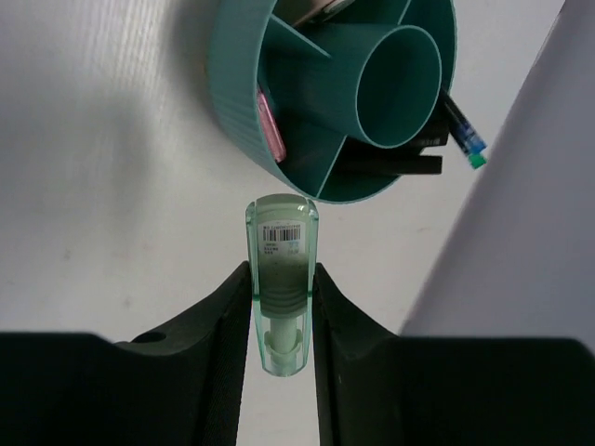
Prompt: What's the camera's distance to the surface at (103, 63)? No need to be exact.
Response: 22cm

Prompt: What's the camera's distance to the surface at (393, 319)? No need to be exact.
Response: 53cm

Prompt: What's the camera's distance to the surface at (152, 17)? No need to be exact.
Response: 22cm

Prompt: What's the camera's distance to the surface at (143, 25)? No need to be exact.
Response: 22cm

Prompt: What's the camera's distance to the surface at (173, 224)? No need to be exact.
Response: 28cm

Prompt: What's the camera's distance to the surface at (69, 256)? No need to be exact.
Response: 25cm

